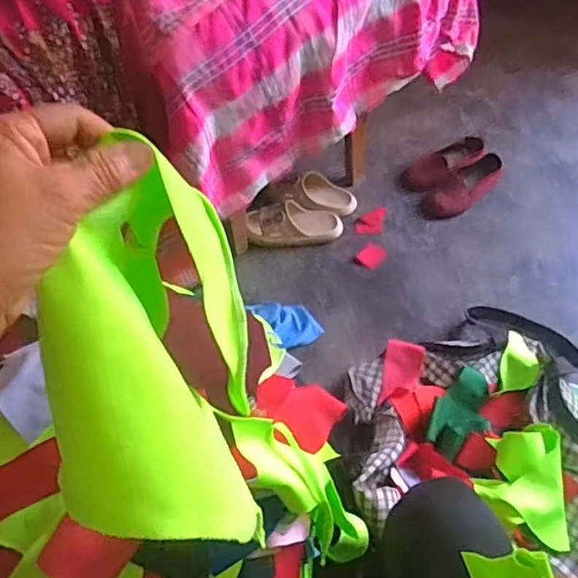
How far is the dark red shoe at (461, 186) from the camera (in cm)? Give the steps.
Edge pixels: (424, 217), (501, 161)
Physical size parallel to the image plane ≈ 22.0 cm
Apparent size = sqrt((501 - 424)^2 + (217 - 161)^2) = 95 px
Focal length ≈ 580 px
Depth = focal length * physical size / apparent size = 580 * 22.0 / 95 = 134.3 cm
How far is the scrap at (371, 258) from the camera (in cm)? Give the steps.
Edge pixels: (360, 266), (380, 245)
Physical size parallel to the image plane ≈ 6.2 cm
Apparent size = sqrt((380 - 360)^2 + (266 - 245)^2) = 29 px
Depth = focal length * physical size / apparent size = 580 * 6.2 / 29 = 124.0 cm
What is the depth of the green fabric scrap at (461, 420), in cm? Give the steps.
Edge pixels: (487, 382), (435, 447)
Physical size parallel to the image plane ≈ 13.8 cm
Apparent size = sqrt((487 - 435)^2 + (447 - 382)^2) = 83 px
Depth = focal length * physical size / apparent size = 580 * 13.8 / 83 = 96.4 cm
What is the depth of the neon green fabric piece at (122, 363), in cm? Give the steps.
Edge pixels: (155, 148), (186, 539)
Physical size parallel to the image plane ≈ 21.7 cm
Apparent size = sqrt((186 - 155)^2 + (539 - 148)^2) = 392 px
Depth = focal length * physical size / apparent size = 580 * 21.7 / 392 = 32.1 cm
